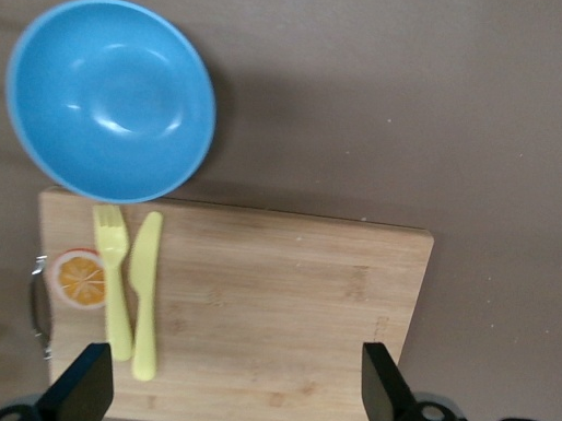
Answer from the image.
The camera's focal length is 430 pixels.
(1) will need to grip the orange located at (78,268), how wide is it
Solution: about 1.7 inches
(2) What's the z-distance of the orange located at (78,268) from the camera?
Solution: about 14.2 inches
